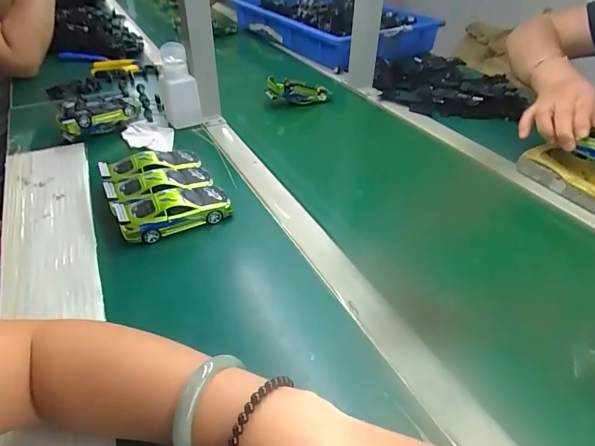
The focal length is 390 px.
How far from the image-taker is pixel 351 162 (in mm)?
930

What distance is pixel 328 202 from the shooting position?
3.305ft

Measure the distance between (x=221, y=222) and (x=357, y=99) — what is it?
1.461 feet

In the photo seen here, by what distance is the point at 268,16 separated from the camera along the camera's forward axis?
1.06 meters

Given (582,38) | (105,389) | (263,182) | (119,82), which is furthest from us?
(119,82)

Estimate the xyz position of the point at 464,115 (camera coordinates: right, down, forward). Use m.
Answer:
(0.307, -0.197, 0.722)

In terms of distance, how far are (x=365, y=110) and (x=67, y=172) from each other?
1.822 ft

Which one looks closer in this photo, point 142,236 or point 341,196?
point 142,236

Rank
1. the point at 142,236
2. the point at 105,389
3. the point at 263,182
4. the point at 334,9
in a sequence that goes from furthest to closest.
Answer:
the point at 334,9, the point at 263,182, the point at 142,236, the point at 105,389

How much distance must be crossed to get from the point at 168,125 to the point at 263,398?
1.921 feet

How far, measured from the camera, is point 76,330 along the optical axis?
282 mm

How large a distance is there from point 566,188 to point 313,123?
47.2cm

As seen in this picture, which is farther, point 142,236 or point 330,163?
point 330,163

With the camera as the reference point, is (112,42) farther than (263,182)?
Yes

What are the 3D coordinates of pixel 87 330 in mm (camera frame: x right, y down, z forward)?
(-151, 77, 282)

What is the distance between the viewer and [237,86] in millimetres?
892

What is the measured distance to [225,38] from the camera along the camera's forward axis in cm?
121.7

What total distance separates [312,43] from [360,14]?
214mm

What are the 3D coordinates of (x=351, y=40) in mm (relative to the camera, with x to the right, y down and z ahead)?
(113, -384, 826)

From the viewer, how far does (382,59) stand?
0.95 metres

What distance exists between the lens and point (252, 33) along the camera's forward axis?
1195mm

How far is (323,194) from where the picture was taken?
0.99 metres

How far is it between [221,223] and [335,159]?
0.49m
